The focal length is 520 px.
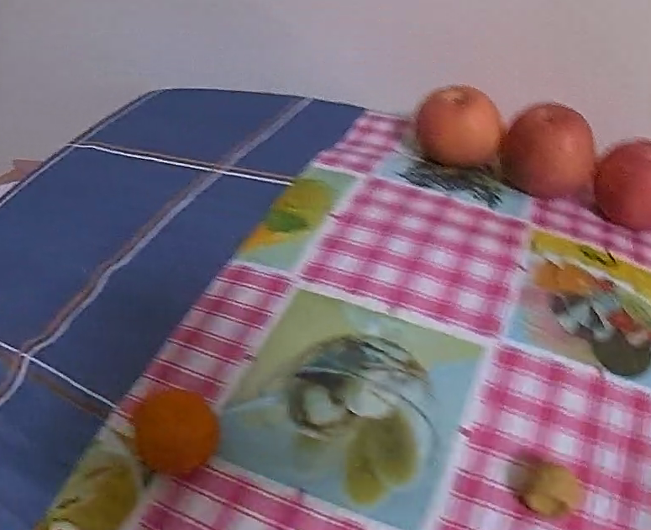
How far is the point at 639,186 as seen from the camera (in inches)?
13.13

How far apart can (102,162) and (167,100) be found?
0.468ft

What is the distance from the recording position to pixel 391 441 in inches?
9.00

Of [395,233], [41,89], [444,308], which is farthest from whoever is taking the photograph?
[41,89]

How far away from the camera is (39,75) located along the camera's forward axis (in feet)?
2.184

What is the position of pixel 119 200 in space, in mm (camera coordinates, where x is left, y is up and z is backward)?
(166, 59, -401)

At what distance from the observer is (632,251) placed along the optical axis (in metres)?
0.341

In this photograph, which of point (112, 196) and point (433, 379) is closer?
point (433, 379)

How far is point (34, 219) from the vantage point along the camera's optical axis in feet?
1.294

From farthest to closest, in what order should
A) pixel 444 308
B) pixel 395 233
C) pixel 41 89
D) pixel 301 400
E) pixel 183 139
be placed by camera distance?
pixel 41 89
pixel 183 139
pixel 395 233
pixel 444 308
pixel 301 400

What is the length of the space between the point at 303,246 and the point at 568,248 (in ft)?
0.594

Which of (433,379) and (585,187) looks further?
(585,187)

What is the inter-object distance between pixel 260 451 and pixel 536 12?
0.412 metres

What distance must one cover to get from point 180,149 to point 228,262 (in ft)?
0.607

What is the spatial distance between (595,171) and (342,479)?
1.011 feet

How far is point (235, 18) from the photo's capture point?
0.508 meters

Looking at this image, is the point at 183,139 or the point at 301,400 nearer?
the point at 301,400

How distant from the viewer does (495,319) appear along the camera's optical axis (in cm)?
28.2

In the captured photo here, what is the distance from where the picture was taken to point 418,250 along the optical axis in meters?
0.325

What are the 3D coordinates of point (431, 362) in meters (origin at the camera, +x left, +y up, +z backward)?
(-0.055, -0.049, -0.262)

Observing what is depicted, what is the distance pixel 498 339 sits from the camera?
0.892 feet

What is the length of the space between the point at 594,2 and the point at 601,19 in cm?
1.7

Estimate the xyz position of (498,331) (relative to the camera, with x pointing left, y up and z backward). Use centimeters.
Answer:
(-9.7, -3.4, -27.6)
